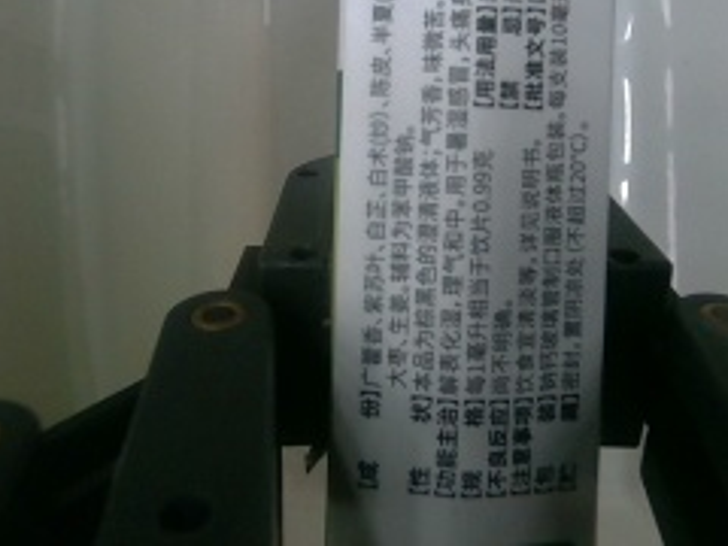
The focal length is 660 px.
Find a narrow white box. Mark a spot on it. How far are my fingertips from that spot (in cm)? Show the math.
Where the fingertips would meet: pixel (420, 219), depth ~ 11.2 cm
Narrow white box: pixel (468, 122), depth ~ 6.9 cm
Forward = object depth - fingertip depth = 6.9 - 11.2 = -4.3 cm
Right of the fingertips ~ 0.2 cm
Down from the fingertips ~ -1.3 cm
Straight-line distance = sqrt(forward**2 + right**2 + down**2) = sqrt((-4.3)**2 + 0.2**2 + (-1.3)**2) = 4.5 cm
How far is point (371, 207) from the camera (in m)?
0.07
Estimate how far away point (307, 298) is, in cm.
7.9
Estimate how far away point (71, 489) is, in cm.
6.5
